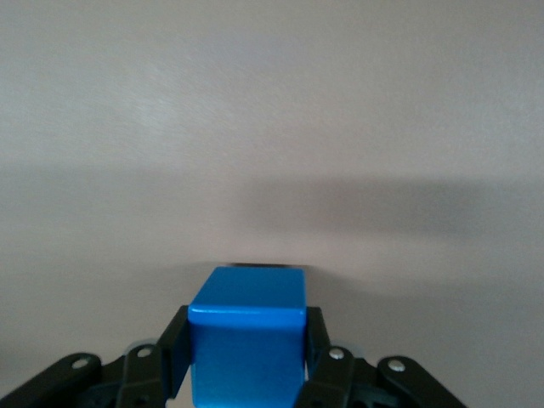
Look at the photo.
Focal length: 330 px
Looking at point (223,36) and point (14,316), the camera sits closer to point (223,36).
The range from the camera to point (172,192) is 188 mm.
The camera depth at point (443,65) is 165 mm.
Seen from the camera, point (384,128) lies at a depth of 173 mm.
The range from the camera to point (71,195) is 194 mm.
Point (253,196) appears at a camera distance of 185 mm.
